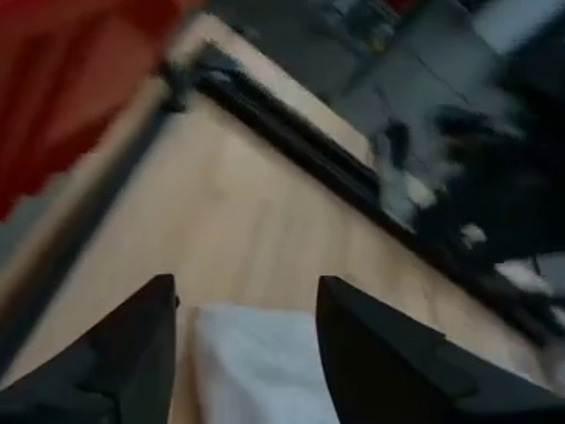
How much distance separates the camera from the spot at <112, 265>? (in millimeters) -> Maybe 359 mm.
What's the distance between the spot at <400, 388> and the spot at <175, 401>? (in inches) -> Just about 11.5 in.
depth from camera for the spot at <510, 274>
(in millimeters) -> Close to 786 mm.
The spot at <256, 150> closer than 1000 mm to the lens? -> yep
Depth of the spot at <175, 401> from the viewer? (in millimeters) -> 331 mm.
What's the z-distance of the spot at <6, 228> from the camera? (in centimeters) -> About 31.3 cm from the camera.
